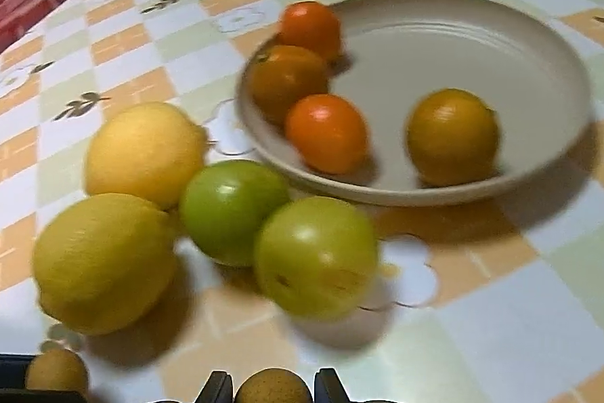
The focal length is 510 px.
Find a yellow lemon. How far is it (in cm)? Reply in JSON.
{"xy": [101, 259], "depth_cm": 18.5}
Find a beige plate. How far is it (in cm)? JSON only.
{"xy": [410, 45], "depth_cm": 29.4}
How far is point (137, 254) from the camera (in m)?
0.19
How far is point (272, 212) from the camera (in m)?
0.20
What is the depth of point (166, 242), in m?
0.21
